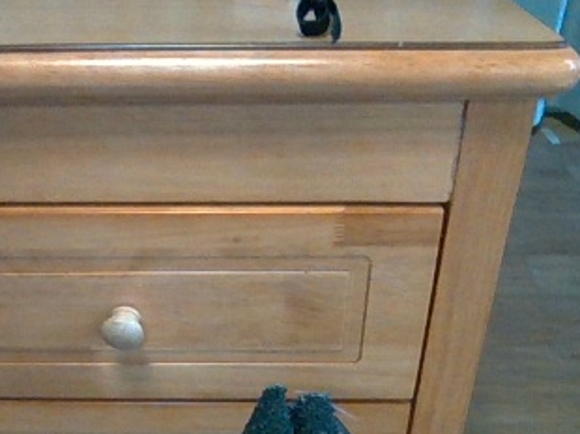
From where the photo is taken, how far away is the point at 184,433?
19.69 inches

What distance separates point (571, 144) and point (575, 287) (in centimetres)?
50.2

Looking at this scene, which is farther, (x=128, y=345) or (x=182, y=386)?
(x=182, y=386)

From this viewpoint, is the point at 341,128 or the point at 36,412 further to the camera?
the point at 36,412

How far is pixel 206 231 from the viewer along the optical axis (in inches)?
16.46

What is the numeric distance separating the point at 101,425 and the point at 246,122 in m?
0.242

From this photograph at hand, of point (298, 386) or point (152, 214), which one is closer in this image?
point (152, 214)

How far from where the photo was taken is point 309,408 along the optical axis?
0.093 m

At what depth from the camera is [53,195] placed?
1.325ft

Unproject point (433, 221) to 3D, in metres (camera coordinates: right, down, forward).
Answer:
(0.078, 0.003, 0.423)

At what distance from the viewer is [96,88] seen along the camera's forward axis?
14.28 inches

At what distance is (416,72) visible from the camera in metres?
0.369

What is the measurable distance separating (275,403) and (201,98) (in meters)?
0.294

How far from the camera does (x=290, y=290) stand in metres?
0.442

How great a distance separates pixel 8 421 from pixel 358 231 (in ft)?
0.890

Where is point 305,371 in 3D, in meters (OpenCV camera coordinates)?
(0.010, 0.099, 0.476)

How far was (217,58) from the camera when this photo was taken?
1.193ft

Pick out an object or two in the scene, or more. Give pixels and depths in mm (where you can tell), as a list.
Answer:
- drawer [124, 305]: 440 mm
- honey-coloured cabinet [107, 23]
